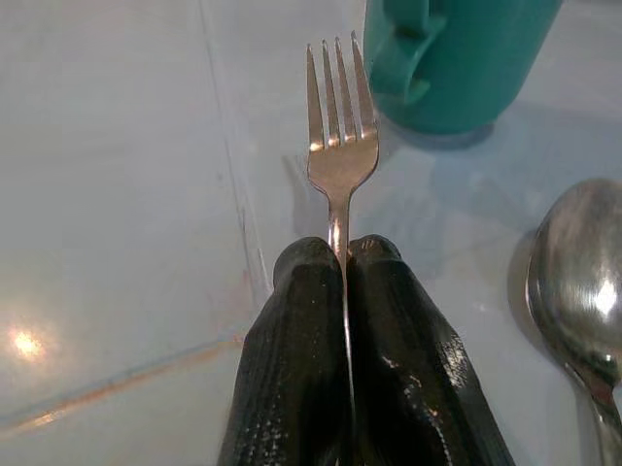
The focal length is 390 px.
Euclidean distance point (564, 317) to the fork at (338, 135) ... 8.6 centimeters
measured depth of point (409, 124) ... 17.3 centimeters
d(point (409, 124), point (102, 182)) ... 12.9 centimeters
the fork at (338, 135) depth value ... 13.3 centimeters
